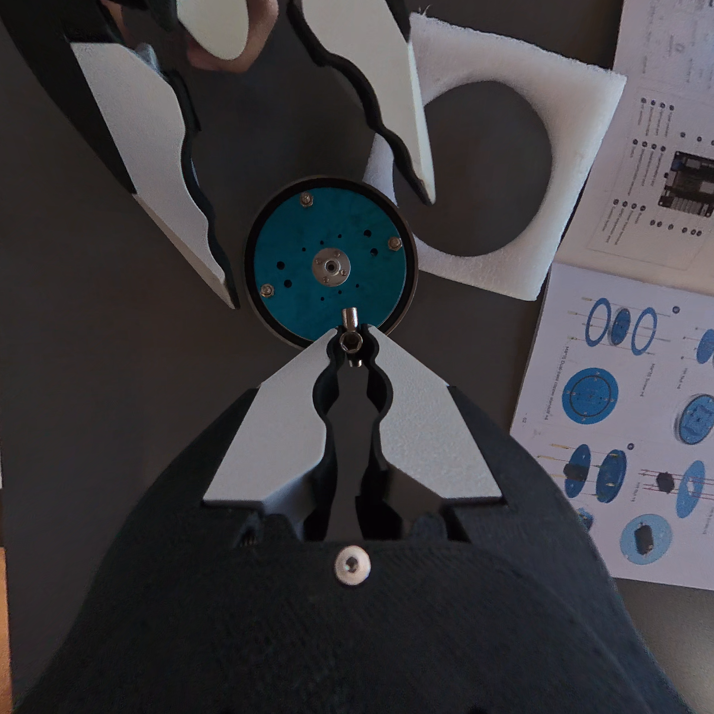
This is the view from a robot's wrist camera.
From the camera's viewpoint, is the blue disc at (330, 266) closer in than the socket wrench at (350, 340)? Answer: No.
